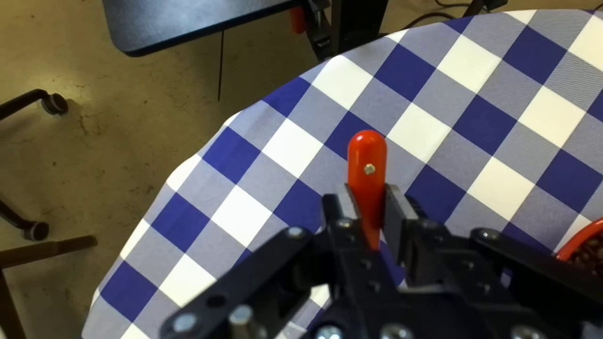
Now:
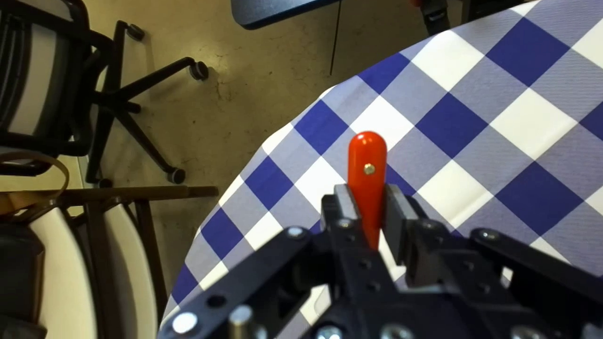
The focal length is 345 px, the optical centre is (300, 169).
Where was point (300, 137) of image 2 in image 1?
[210, 168]
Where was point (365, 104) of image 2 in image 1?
[274, 128]
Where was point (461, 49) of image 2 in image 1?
[353, 72]
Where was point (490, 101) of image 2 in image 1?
[384, 116]
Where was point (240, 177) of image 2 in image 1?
[144, 221]
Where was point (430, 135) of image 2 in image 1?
[339, 151]
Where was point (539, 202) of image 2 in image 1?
[435, 198]
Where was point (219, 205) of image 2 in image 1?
[122, 257]
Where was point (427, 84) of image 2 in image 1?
[329, 105]
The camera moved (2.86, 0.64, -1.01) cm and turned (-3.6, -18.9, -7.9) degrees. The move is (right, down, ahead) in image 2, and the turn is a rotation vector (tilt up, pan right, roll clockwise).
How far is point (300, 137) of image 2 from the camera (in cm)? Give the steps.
Same point in image 1: (210, 168)
Lens distortion: small
With the camera's turn undone = (210, 168) rotated by (3.6, 18.9, 7.9) degrees = (328, 142)
Parallax in x = 328 - 300 = 28 px
Pixels from centre = 328 - 300 = 28 px
Depth = (focal length * move right - pixels from centre * move ahead) / parallax = (345 * 2.86 - 28 * (-1.01)) / 28 = (986.7 - (-28.28)) / 28 = 1014.98 / 28 = 36.2 cm
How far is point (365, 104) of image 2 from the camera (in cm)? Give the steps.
Same point in image 1: (274, 128)
Lens distortion: small
With the camera's turn undone = (274, 128) rotated by (3.6, 18.9, 7.9) degrees = (398, 109)
Parallax in x = 398 - 365 = 33 px
Pixels from centre = 398 - 300 = 98 px
Depth = (focal length * move right - pixels from centre * move ahead) / parallax = (345 * 2.86 - 98 * (-1.01)) / 33 = (986.7 - (-98.98)) / 33 = 1085.68 / 33 = 32.9 cm
